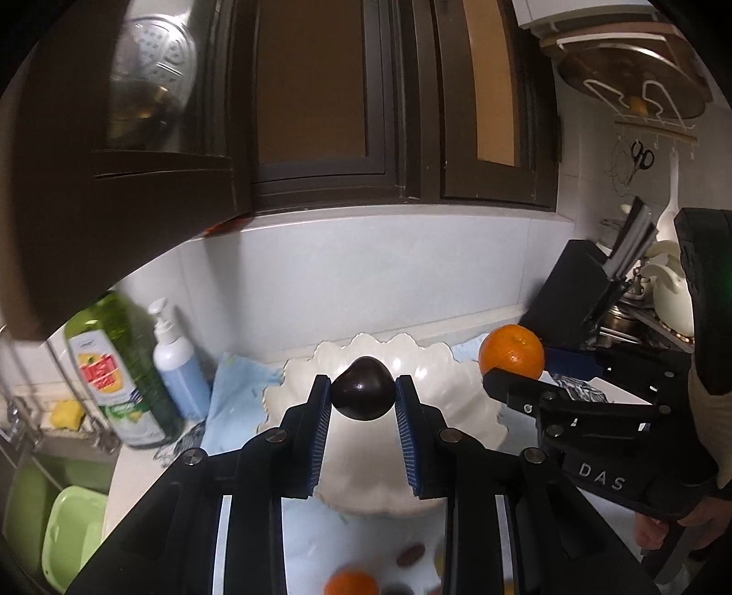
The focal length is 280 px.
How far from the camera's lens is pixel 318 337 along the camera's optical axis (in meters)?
0.421

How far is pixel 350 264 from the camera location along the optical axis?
0.386 meters

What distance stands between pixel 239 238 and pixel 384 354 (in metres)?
0.262

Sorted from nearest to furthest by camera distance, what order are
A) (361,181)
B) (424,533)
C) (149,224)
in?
1. (149,224)
2. (424,533)
3. (361,181)

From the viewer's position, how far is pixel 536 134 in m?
0.445

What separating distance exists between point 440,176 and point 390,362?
328 millimetres

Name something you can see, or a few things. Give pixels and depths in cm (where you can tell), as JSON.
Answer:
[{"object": "dark purple plum", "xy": [364, 396], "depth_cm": 11.3}, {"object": "mandarin", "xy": [511, 351], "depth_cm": 14.4}, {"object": "green dish-soap bottle", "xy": [117, 371]}, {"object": "white pump bottle", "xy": [176, 366], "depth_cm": 29.0}, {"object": "black knife block", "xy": [581, 293], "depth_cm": 35.2}, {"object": "white scalloped bowl", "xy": [462, 408], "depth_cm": 33.6}]

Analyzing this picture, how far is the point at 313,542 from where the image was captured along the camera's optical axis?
0.204 meters

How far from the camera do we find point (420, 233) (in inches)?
15.63

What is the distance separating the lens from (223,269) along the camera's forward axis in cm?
33.3

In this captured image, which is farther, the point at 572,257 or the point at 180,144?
the point at 572,257

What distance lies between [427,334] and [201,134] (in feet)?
1.465

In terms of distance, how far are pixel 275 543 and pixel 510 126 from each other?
67.4 cm

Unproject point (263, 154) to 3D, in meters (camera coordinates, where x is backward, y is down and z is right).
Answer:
(-0.411, -0.272, -0.172)

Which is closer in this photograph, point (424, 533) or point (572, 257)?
point (424, 533)

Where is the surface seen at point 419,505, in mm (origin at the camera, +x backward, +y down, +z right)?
(-191, 162, 48)

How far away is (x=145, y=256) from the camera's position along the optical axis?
13.3 centimetres

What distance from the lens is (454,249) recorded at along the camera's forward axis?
427mm
